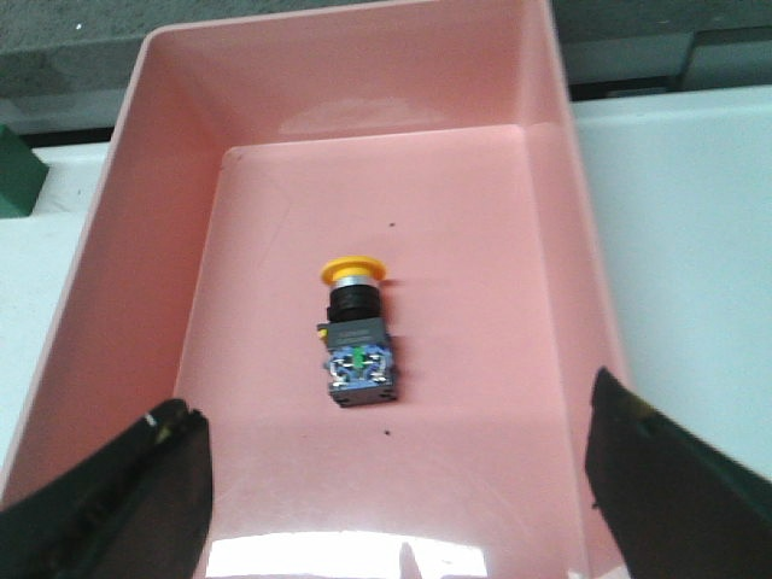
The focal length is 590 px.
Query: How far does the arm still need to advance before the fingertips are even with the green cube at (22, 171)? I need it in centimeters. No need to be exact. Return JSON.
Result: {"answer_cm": 33}
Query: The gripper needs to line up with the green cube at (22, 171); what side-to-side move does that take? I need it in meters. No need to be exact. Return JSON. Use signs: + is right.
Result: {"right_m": -0.27}
